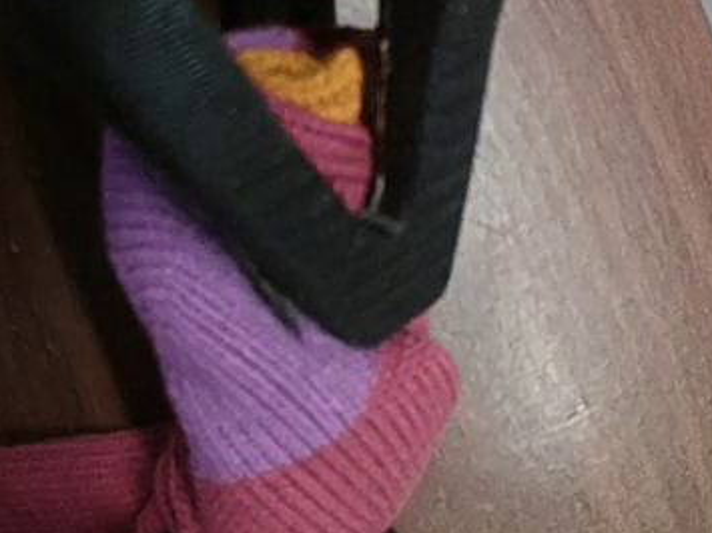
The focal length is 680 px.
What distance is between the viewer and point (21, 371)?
100 mm

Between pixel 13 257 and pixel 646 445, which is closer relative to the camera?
pixel 13 257

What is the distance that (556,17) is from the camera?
0.11m

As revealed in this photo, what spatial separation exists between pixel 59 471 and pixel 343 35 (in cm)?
7.7

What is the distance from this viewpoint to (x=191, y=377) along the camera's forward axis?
71 mm

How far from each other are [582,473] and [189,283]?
0.283ft

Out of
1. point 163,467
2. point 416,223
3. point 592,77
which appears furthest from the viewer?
point 592,77

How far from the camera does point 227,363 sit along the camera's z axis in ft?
0.23

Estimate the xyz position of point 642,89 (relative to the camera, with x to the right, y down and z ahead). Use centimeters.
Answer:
(5.4, -3.2, 11.5)

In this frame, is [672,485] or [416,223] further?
[672,485]

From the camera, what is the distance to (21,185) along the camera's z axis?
0.10 meters

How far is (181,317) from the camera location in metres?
0.07

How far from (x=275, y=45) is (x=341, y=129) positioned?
0.044ft

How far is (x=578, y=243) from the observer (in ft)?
0.38

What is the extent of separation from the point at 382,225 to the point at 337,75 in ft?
0.05

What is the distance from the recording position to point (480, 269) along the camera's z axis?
0.367 ft

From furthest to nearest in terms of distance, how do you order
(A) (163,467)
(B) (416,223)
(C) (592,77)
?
1. (C) (592,77)
2. (A) (163,467)
3. (B) (416,223)

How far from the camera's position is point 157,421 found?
0.10m

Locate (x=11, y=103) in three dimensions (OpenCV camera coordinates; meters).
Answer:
(-0.055, -0.026, 0.097)

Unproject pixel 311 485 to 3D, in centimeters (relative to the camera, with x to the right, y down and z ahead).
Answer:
(-0.5, 2.5, 7.4)

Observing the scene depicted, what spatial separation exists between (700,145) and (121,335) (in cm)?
11.0

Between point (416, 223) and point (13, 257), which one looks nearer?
point (416, 223)
